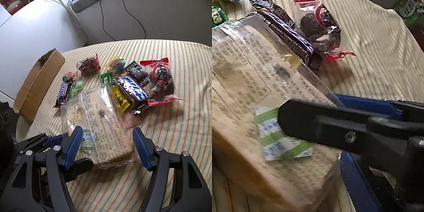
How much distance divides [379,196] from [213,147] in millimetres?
81

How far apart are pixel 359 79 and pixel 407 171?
0.607ft

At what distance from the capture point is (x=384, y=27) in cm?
36.4

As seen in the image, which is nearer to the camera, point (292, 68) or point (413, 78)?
point (292, 68)

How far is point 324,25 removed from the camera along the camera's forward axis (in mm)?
206

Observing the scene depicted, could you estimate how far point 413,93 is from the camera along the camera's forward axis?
30.5 cm

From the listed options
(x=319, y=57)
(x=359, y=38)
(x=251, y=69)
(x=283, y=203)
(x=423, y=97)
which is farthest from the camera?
(x=423, y=97)

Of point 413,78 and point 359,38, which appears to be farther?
point 413,78

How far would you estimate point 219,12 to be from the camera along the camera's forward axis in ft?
0.550

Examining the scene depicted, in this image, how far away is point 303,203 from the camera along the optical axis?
0.102m

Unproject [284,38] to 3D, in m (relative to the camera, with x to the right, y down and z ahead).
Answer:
(-0.025, -0.051, 0.169)

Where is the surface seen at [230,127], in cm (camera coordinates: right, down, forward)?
(-4.0, 1.1, 10.1)

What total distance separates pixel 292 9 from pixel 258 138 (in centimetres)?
18.2

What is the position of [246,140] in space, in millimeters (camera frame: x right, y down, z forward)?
(-33, 16, 102)

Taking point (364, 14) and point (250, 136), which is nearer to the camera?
point (250, 136)

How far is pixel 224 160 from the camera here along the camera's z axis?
10.9 centimetres

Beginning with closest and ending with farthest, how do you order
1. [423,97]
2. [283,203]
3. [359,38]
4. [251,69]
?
1. [283,203]
2. [251,69]
3. [359,38]
4. [423,97]

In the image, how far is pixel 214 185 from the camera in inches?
4.47

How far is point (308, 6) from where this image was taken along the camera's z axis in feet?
0.679

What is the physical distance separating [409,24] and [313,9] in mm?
732

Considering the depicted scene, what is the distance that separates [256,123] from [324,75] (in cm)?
11.1

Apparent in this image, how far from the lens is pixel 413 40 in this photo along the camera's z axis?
41.3 centimetres
